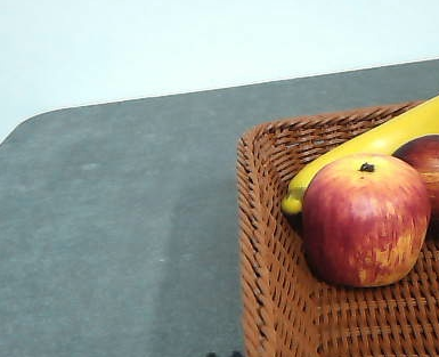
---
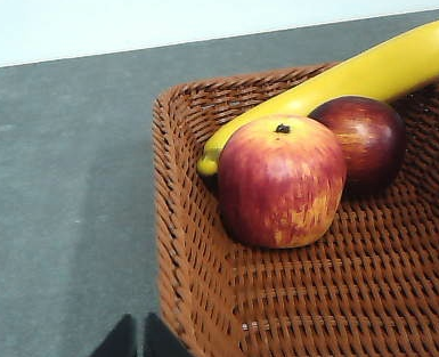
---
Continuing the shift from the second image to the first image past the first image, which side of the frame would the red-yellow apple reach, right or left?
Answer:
right
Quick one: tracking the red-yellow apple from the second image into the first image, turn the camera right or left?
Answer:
right
